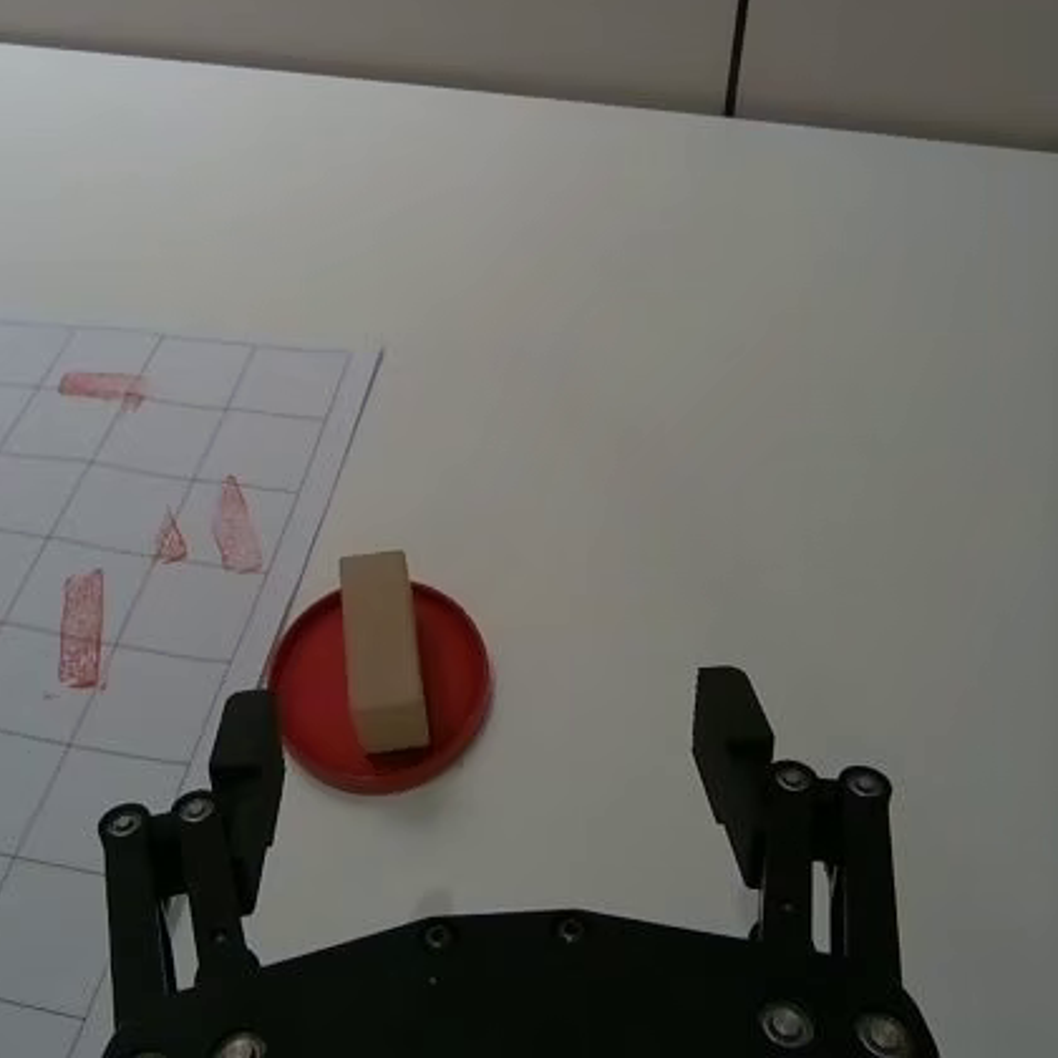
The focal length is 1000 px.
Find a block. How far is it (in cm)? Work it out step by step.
Position in the image: (376, 593)
Opposite edges: (368, 556), (393, 748)
Size in the image = √((393 - 368)² + (748 - 556)²) = 194 px
Actual size ≈ 5.1 cm
Distance from the camera = focal length × actual size / size in the image = 1000 × 5.1 / 194 = 26.3 cm
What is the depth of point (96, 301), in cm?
40.3
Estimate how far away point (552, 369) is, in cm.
36.2
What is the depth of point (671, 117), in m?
0.437
